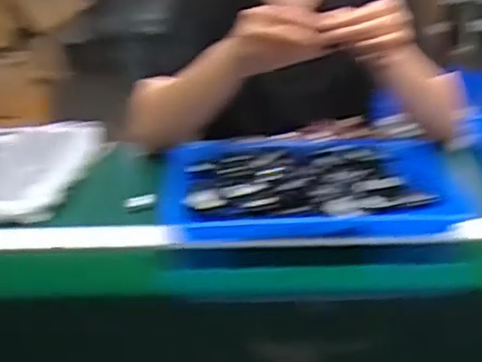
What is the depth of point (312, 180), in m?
0.808
